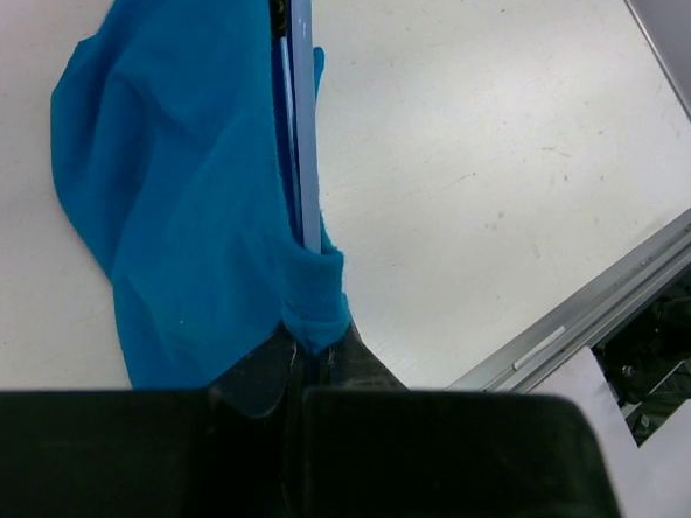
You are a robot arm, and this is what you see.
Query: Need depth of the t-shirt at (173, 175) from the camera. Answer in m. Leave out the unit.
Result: 0.326
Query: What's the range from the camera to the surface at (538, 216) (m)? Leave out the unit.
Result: 0.467
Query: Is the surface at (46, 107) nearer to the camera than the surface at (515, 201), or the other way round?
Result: surface at (46, 107)
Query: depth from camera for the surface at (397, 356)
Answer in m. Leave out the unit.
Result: 0.388
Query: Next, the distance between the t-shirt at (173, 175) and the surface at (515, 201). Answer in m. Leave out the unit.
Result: 0.323
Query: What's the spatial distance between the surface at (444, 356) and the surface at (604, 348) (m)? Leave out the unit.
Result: 0.182
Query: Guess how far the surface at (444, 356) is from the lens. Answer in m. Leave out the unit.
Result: 0.403
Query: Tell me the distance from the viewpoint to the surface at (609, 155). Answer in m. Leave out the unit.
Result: 0.517
